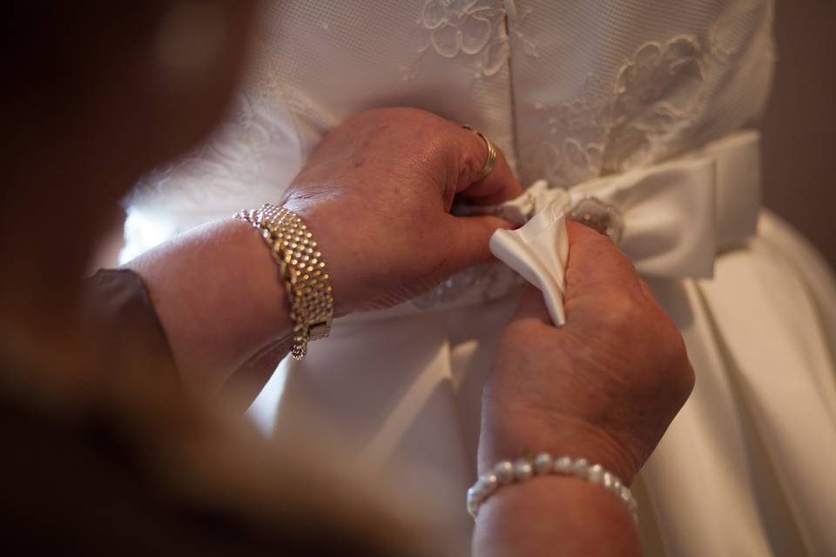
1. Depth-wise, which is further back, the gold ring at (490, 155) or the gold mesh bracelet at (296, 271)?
The gold ring
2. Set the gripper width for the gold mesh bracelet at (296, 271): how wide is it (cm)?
1.8 cm
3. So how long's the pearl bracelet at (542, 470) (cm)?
5.7 cm
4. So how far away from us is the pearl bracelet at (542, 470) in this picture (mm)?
361 mm
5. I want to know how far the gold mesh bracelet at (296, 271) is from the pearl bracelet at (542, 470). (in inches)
4.8 in
